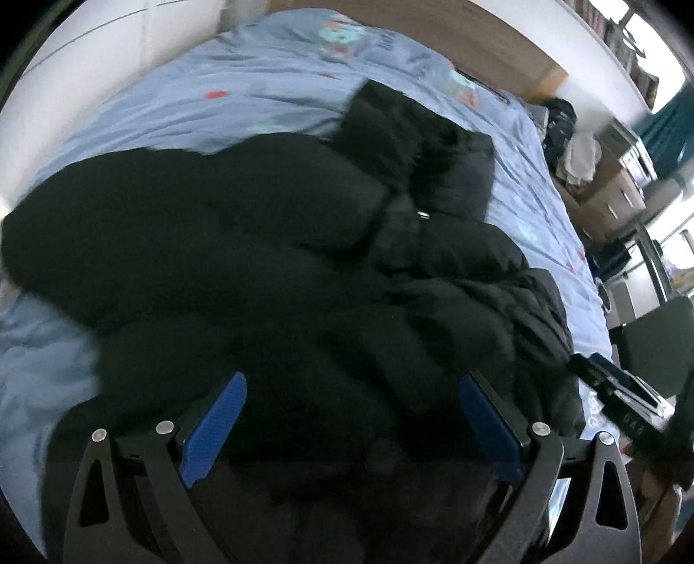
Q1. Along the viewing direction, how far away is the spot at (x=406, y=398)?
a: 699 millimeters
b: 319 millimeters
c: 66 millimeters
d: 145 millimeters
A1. d

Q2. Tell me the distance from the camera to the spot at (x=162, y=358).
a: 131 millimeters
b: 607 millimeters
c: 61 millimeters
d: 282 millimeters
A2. a

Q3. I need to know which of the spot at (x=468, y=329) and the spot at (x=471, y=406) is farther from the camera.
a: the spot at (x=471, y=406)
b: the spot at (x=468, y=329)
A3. b

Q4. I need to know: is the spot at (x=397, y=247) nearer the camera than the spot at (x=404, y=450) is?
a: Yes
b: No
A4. b

